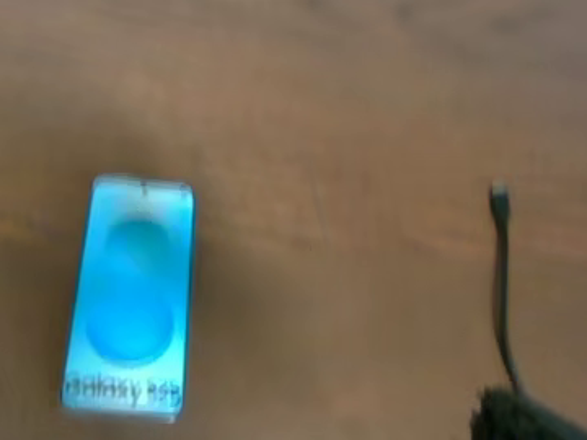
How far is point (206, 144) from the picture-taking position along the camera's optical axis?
381 mm

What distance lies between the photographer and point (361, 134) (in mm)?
430

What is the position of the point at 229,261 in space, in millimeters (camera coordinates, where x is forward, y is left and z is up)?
(344, 43, -27)

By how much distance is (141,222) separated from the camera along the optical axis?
32.5 cm

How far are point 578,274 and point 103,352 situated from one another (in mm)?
350

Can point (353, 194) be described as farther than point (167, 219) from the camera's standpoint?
Yes

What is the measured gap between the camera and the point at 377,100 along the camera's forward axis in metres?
0.45

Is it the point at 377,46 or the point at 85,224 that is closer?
the point at 85,224

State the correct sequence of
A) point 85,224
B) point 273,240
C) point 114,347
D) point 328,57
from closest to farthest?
point 114,347
point 85,224
point 273,240
point 328,57

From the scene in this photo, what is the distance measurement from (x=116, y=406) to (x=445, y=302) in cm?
23.0

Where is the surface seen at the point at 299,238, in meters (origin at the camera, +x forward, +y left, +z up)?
(0.369, -0.003, -0.013)

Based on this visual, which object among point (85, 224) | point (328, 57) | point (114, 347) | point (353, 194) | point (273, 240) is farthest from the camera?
point (328, 57)

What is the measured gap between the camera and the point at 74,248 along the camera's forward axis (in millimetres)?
314

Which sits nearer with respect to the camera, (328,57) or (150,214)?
(150,214)

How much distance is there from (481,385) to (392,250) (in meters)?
0.10

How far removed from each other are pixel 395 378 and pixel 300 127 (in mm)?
194

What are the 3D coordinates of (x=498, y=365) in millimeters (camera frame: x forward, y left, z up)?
(372, -133, -97)

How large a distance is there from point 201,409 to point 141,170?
6.41 inches

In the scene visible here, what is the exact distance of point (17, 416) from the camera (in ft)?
0.86

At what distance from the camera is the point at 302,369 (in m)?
0.33

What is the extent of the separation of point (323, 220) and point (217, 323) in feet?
0.36

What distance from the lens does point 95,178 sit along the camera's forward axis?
340 mm

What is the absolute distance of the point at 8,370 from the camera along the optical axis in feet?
0.89
